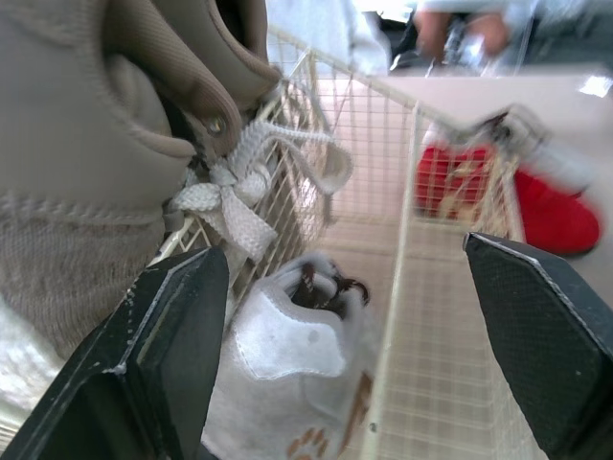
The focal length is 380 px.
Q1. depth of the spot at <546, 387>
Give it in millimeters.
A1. 68 mm

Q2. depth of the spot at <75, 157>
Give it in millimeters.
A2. 80 mm

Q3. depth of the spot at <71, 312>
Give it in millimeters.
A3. 98 mm

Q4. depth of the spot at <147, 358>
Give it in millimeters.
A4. 58 mm

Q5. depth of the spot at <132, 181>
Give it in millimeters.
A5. 94 mm

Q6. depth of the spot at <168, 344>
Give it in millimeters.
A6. 61 mm

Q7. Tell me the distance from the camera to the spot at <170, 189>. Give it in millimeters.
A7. 111 mm

